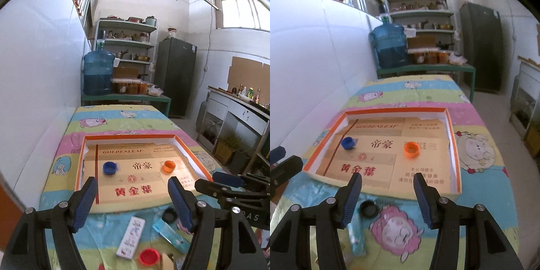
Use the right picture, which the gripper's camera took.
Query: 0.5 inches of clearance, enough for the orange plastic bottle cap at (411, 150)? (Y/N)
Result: N
